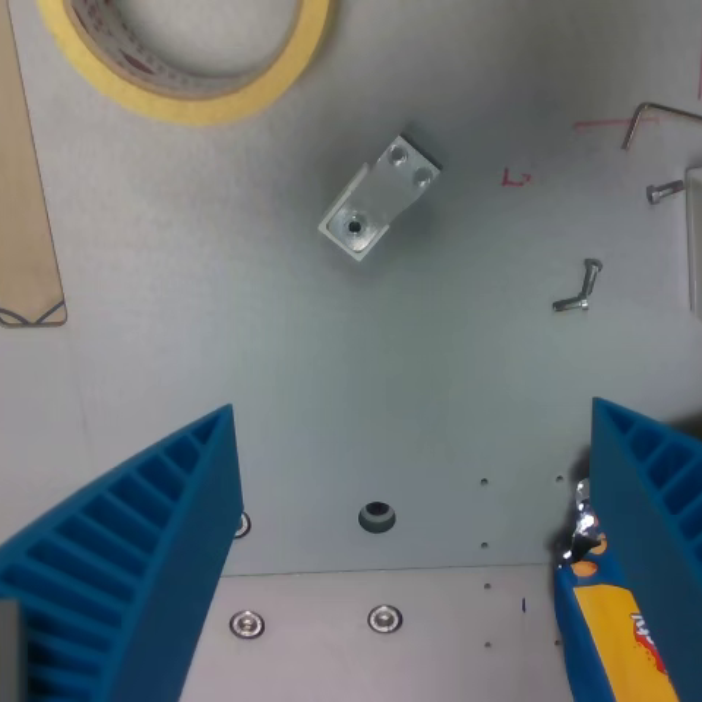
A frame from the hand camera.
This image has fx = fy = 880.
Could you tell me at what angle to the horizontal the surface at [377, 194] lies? 18°.
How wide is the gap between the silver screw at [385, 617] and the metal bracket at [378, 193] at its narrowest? 0.187 meters.
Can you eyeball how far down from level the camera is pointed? 68°.
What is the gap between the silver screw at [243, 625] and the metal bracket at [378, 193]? 0.200 meters.
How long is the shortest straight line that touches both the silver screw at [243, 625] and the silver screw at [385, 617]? 0.053 meters.
